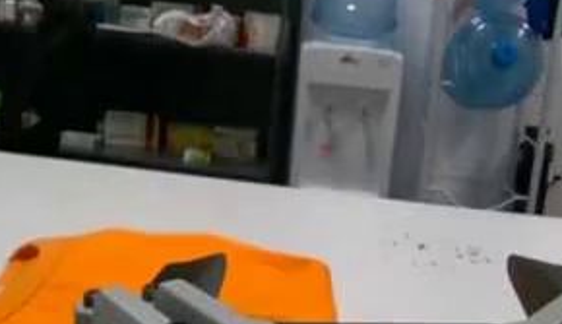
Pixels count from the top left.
how far away is the point at column 516, row 6 from the camera in this shot
5.9 feet
From where this photo was taken, how far away is the point at column 520, row 4?
5.8 feet
what is distance of the point at column 437, row 249 to the camera
2.2 feet
how far apart the point at column 12, row 41 and the point at column 520, row 4
5.5 feet
Kindly provide the distance between the point at column 154, row 138 and the point at column 516, row 6.
4.1 feet
Tell me the distance from the viewpoint to the point at column 154, row 138.
7.3 feet
